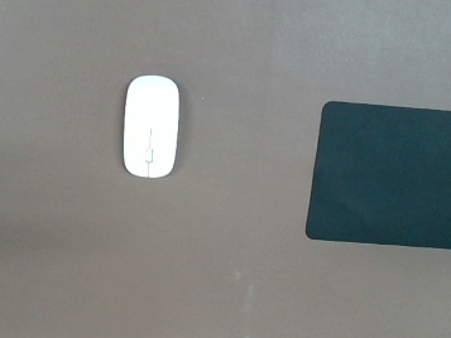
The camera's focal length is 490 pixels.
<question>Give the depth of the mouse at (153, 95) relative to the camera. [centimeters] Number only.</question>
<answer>52.7</answer>
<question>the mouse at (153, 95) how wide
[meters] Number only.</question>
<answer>0.057</answer>
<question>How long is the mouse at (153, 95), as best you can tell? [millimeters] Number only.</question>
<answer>111</answer>
